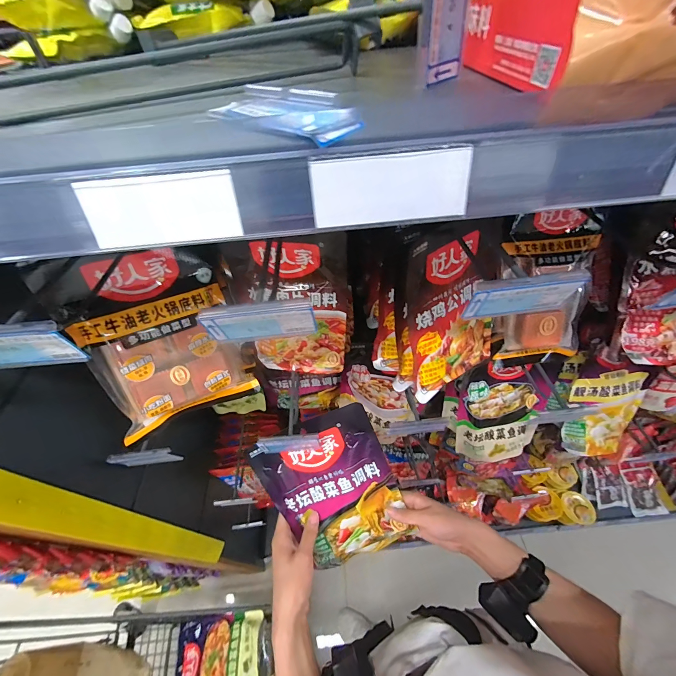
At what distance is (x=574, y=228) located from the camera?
41.8 centimetres

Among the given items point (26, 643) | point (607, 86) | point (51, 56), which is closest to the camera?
point (607, 86)

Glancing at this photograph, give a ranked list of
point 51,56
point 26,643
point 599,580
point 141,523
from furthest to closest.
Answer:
point 599,580
point 26,643
point 141,523
point 51,56

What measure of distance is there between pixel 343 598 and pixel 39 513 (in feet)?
4.482

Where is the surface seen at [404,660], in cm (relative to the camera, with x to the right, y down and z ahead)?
(9.8, 47.6, 45.4)

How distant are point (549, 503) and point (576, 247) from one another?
1.218 m

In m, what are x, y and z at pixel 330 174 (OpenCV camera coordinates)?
(-0.004, -0.090, 0.169)

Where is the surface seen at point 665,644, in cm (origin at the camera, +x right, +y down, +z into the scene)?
(35.1, 32.8, 32.9)

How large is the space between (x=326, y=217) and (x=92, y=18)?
47.1 cm

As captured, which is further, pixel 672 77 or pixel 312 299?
pixel 312 299

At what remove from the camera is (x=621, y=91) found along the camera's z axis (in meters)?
0.155

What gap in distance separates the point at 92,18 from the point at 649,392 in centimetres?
116.7

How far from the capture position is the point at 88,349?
1.257 ft

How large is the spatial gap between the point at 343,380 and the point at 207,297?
0.321m

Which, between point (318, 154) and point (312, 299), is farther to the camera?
point (312, 299)

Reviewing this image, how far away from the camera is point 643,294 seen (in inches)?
18.02

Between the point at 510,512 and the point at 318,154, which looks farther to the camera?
the point at 510,512

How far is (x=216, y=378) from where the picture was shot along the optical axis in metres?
0.464

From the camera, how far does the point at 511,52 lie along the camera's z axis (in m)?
0.207

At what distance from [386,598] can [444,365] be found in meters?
1.390

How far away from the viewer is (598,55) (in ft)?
0.470

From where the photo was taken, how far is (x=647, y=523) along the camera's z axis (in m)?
1.266

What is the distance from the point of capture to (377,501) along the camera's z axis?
470mm
